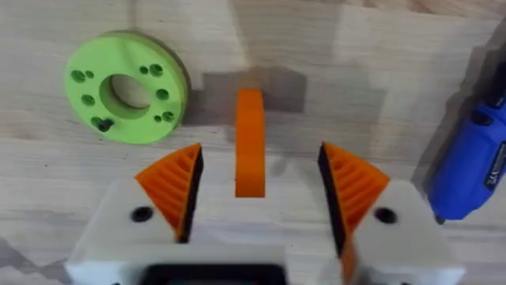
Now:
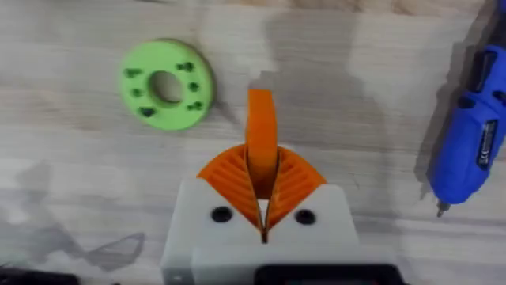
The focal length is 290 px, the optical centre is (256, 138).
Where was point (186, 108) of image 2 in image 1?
[154, 118]
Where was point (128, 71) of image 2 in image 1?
[77, 73]
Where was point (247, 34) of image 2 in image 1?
[231, 28]
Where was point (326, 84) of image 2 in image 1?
[324, 90]
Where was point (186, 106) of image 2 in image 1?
[154, 117]
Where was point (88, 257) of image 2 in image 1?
[44, 271]
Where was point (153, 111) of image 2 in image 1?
[112, 122]
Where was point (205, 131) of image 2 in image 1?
[178, 141]
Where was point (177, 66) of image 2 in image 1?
[139, 69]
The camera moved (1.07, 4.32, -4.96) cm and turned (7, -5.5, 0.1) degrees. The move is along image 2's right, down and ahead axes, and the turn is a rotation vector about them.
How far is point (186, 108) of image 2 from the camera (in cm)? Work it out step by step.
Match in image 1: (154, 118)
Lens distortion: small
With the camera's turn undone = (154, 118) rotated by (-7, 5.5, -0.1) degrees = (184, 154)
Parallax in y = 154 − 108 = 46 px
Pixels from centre = 154 − 138 = 16 px
Depth = (focal length × move down − pixels from centre × move ahead) / parallax = (290 × 4.32 − 16 × (-4.96)) / 46 = (1252.8 − (-79.36)) / 46 = 1332.16 / 46 = 29.0 cm
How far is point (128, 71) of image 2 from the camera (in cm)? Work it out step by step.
Match in image 1: (77, 73)
Lens distortion: small
With the camera's turn undone = (77, 73) rotated by (-7, 5.5, -0.1) degrees = (116, 112)
Parallax in y = 112 − 71 = 41 px
Pixels from centre = 112 − 138 = -26 px
Depth = (focal length × move down − pixels from centre × move ahead) / parallax = (290 × 4.32 − (-26) × (-4.96)) / 41 = (1252.8 − 128.96) / 41 = 1123.84 / 41 = 27.4 cm
